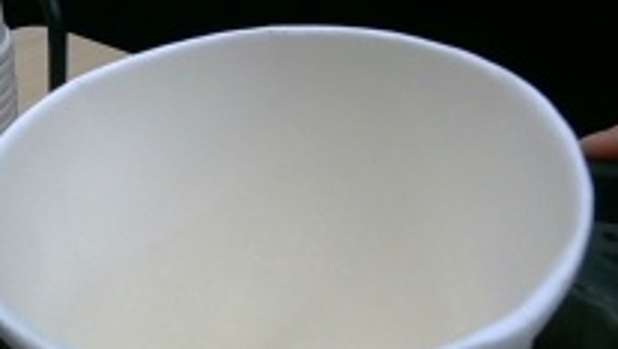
> Does the gap between the lens and the spot at pixel (556, 186) exceed 3 cm? Reply YES or NO.
YES
> how far away is the held cup at (273, 249) from the spot at pixel (204, 237)
Answer in centimeters. Leave out the unit.
1.3
> Find the depth of the held cup at (273, 249). Answer in centimeters. Leave out the unit.
11.2
> Please identify which of the spot at pixel (258, 344) and the spot at pixel (162, 261) is nearest the camera.
spot at pixel (162, 261)
> Please determine how far apart the spot at pixel (138, 275) and the spot at pixel (556, 186) are. Answer in centimeters. Leave out the unit.
6.1
> Looking at this photo, what's the depth of the spot at pixel (138, 275) (centimeters)? Leave out the unit.
9.9
> the depth at the spot at pixel (377, 278) (centimeters)? Leave out the unit.
10.6
> I want to know how far the spot at pixel (419, 228) is from the camera. Answer in centimeters. Leave out the unit.
9.8
